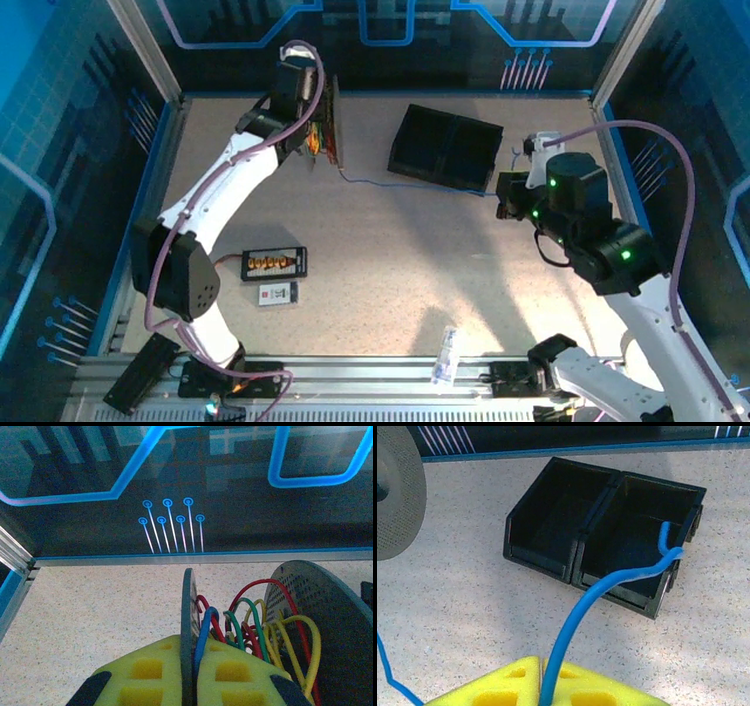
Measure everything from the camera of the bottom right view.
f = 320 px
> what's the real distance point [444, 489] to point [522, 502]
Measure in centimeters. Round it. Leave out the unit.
27
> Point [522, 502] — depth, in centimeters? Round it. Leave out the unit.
48
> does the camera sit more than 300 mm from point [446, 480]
yes
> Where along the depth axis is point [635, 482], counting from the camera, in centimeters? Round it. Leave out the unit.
47
